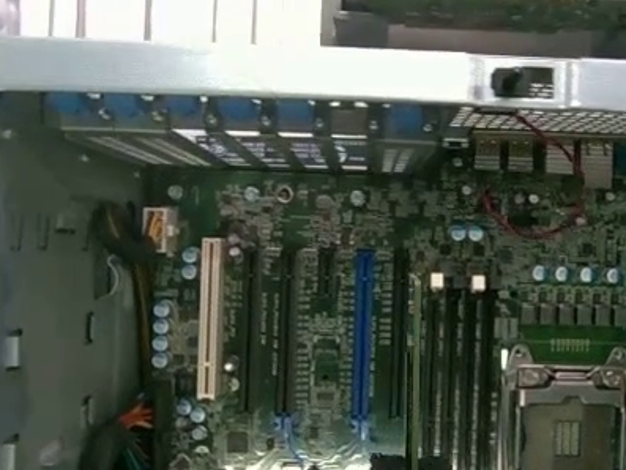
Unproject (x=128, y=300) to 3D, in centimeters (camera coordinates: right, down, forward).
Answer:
(-9.6, 3.5, 33.9)

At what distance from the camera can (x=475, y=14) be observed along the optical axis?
310 mm

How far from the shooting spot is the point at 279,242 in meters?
0.347

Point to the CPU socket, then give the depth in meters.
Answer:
(568,434), 0.327 meters

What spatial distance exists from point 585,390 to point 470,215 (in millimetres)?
115

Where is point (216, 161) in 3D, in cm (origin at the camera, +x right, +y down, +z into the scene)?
(-4.9, -3.8, 32.8)

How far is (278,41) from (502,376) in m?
0.230

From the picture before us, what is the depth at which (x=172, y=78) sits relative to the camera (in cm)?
20.0

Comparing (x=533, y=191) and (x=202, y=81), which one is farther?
(x=533, y=191)

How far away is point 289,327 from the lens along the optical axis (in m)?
0.339

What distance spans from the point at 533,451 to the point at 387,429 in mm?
82

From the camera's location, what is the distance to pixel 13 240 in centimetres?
23.4

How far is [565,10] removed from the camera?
0.289m

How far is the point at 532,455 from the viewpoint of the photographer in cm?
32.9

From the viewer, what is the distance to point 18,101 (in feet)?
0.755

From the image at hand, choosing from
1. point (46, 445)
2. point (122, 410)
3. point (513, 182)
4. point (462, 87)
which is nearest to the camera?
point (462, 87)

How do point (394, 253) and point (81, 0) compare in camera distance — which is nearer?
point (394, 253)

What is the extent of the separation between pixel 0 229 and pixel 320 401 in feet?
0.613
